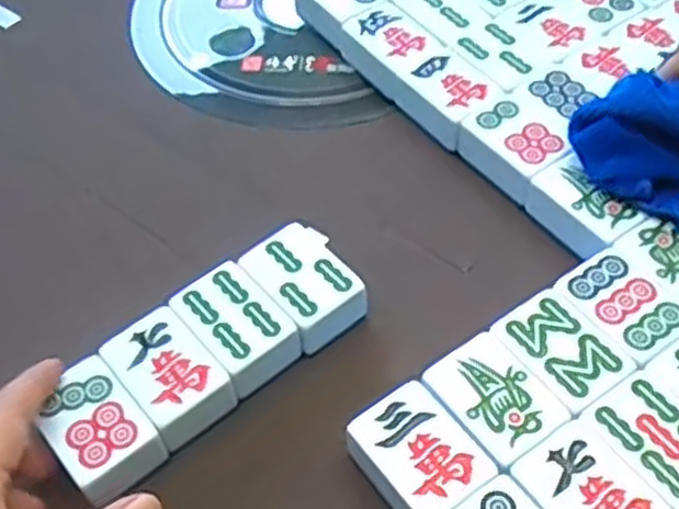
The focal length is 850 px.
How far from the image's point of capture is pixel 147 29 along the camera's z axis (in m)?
0.548

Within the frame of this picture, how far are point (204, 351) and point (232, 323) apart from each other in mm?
18

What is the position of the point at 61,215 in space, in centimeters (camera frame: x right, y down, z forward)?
(-15.3, -2.2, 46.6)

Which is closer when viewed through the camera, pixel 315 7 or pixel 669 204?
pixel 669 204

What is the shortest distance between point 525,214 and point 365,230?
82 mm

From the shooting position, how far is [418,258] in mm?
426

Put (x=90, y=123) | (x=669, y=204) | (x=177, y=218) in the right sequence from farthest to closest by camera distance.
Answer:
(x=90, y=123) > (x=177, y=218) > (x=669, y=204)

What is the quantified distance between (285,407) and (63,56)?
31.2cm

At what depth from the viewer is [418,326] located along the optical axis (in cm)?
40.1

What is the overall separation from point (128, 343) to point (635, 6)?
0.346m

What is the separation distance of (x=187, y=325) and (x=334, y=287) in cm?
6.8

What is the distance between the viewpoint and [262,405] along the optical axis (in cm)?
38.0

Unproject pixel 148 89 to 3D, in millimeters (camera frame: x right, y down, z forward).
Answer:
(-117, -102, 520)

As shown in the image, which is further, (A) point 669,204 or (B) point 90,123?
(B) point 90,123

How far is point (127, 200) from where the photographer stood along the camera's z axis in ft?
1.510

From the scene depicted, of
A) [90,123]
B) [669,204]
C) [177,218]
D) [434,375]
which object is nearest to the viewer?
[434,375]

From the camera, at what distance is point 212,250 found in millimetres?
440

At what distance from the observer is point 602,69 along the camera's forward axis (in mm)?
467

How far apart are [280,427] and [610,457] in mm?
138

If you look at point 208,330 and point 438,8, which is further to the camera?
point 438,8

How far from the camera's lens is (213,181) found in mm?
469

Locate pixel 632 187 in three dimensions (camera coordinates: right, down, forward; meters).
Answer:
(0.137, -0.032, 0.401)

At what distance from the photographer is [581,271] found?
386mm
